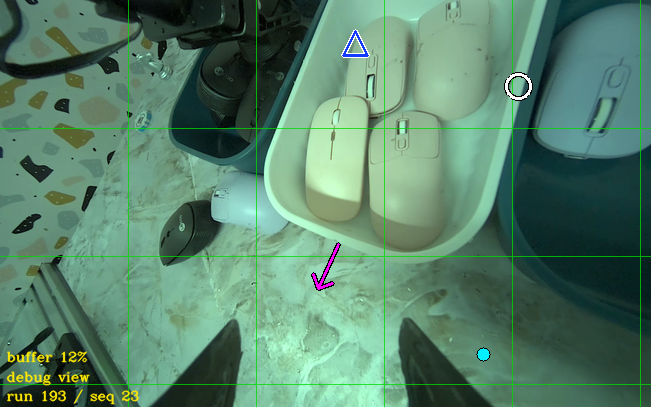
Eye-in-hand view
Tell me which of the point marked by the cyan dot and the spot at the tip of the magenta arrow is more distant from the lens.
The farther one is the spot at the tip of the magenta arrow.
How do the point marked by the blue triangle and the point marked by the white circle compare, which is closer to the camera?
the point marked by the white circle
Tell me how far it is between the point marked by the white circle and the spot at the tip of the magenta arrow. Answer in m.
They're about 0.198 meters apart.
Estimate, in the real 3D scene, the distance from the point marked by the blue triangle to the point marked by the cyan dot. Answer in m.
Straight line: 0.267 meters.
